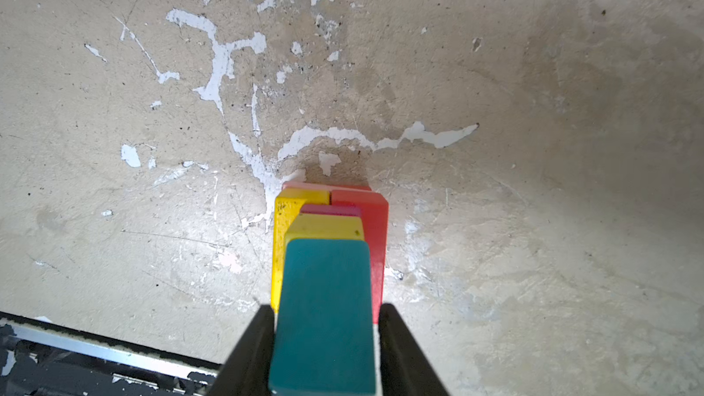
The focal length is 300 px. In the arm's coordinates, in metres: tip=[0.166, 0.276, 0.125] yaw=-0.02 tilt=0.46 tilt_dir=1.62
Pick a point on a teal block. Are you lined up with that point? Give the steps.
Teal block: at (323, 316)
Going straight down, the gripper lands at: (321, 324)
Error right in the image ≈ 0.001 m
Error up in the image ≈ 0.004 m
Image right, in the arm's axes = (cos(yaw), sin(yaw)) = (cos(-0.02), sin(-0.02)) = (1.000, -0.020)
Image up, in the arm's axes = (-sin(yaw), cos(yaw)) = (0.020, 1.000)
Move = error right · image right + error up · image up = 0.001 · (1.000, -0.020) + 0.004 · (0.020, 1.000) = (0.001, 0.004) m
New position = tip + move = (0.166, 0.276) + (0.001, 0.004) = (0.167, 0.280) m
Distance to move = √(0.001² + 0.004²) = 0.004 m
Lined up (within 0.02 m)? 0.004 < 0.02, so yes
